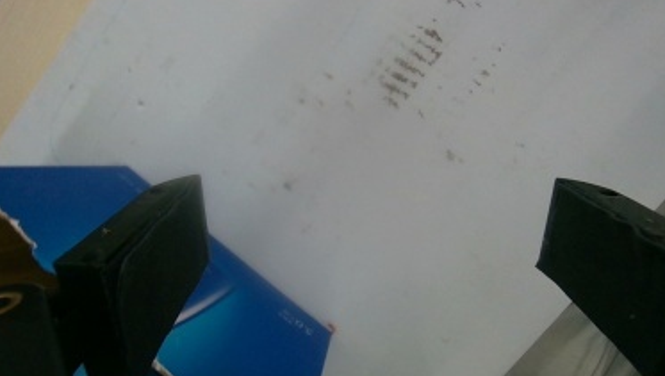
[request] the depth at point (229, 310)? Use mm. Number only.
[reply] 275
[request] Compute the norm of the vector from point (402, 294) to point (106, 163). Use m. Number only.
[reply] 0.299
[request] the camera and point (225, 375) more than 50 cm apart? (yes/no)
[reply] No.
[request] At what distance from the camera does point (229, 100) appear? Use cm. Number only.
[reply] 34.4
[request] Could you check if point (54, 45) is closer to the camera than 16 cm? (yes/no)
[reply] No.
